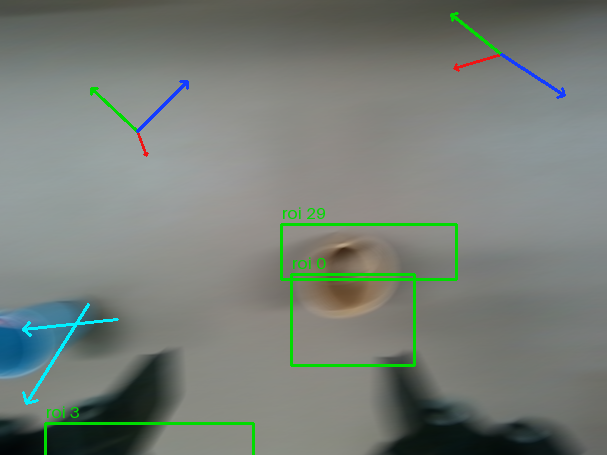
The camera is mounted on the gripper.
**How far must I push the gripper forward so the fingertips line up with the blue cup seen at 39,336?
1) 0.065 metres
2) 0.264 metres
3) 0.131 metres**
2

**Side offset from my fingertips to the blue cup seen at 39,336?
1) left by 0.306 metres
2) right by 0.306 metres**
1

